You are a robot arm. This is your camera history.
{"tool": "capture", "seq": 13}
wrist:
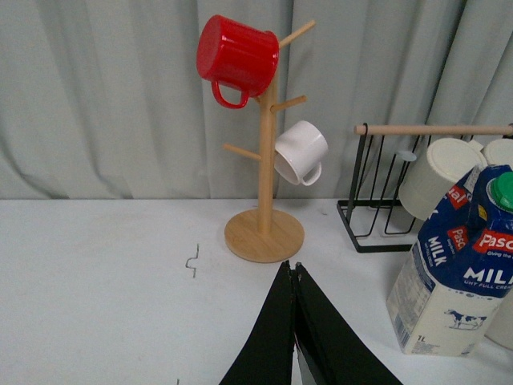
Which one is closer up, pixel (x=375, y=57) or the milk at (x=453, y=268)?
The milk at (x=453, y=268)
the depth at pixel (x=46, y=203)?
23.1 inches
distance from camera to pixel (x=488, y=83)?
18.4 inches
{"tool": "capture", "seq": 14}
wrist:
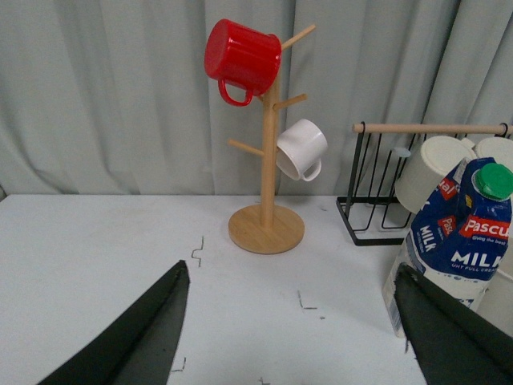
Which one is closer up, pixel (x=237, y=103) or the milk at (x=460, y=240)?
The milk at (x=460, y=240)
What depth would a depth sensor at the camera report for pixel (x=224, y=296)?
16.4 inches
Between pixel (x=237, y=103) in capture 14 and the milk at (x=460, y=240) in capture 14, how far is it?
10.6 inches
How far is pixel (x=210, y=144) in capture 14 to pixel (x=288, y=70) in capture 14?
7.0 inches
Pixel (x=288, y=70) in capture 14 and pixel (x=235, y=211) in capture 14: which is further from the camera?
Pixel (x=235, y=211) in capture 14
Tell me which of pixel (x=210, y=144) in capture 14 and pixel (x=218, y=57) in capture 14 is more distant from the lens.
Pixel (x=210, y=144) in capture 14
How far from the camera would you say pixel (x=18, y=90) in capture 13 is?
18.1 inches
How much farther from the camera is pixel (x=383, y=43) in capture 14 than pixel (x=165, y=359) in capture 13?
5.1 inches
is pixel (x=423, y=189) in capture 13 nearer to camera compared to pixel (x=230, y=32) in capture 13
No
